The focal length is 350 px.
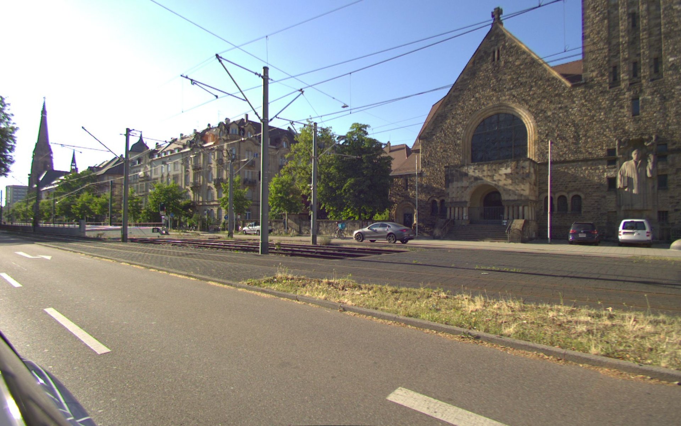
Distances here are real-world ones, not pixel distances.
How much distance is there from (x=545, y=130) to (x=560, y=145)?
1897mm

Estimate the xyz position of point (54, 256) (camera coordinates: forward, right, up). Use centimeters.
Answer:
(1425, -1129, -174)

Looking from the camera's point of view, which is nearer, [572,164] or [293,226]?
[572,164]

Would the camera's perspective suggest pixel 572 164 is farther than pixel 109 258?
Yes

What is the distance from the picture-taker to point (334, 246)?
21362 millimetres

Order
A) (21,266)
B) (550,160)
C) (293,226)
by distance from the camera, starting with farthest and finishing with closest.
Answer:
(293,226)
(550,160)
(21,266)

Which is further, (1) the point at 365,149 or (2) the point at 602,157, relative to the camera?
(1) the point at 365,149

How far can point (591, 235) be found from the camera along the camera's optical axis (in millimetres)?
24784

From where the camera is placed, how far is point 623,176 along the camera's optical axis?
2784 centimetres

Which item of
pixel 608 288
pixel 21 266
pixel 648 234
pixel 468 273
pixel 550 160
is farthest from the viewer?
pixel 550 160

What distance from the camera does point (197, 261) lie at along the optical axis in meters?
11.8

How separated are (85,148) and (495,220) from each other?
110ft

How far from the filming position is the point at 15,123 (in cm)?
5439

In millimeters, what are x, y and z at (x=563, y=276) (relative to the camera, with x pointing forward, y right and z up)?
(8532, 5509, -1500)

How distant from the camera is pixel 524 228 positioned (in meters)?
28.1

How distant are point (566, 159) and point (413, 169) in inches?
602

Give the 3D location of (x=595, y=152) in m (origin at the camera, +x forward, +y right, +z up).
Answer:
(29.43, 21.64, 4.82)

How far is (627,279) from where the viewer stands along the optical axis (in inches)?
326

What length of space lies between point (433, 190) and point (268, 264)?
3106 cm

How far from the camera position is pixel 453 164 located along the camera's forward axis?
122 feet

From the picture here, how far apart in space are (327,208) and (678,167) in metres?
29.1

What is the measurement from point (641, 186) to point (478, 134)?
14.0m

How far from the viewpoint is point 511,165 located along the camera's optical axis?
30.3 m
